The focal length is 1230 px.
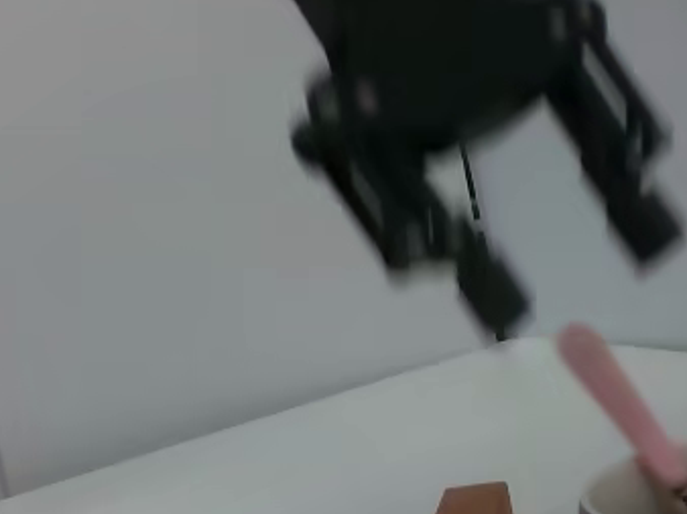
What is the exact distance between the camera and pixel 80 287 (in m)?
0.900

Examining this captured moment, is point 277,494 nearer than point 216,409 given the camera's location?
Yes

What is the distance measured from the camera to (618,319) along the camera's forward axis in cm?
90.6

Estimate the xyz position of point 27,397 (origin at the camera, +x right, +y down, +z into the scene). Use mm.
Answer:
(-228, 101, 888)

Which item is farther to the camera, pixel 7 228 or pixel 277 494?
pixel 7 228

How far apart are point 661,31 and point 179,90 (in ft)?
1.144

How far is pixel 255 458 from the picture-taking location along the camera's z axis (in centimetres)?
81.5

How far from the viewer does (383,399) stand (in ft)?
2.979

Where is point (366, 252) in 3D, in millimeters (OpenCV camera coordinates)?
(19, -3, 974)

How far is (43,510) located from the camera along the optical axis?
2.610 ft

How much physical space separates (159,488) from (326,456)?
11.0 cm

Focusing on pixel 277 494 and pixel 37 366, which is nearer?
pixel 277 494

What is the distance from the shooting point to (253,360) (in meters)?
0.946

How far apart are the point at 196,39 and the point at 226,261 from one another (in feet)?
0.546

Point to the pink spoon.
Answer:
(616, 403)

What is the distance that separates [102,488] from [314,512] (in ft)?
0.693

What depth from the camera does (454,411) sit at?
0.828 m

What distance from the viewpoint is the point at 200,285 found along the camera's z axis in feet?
3.053
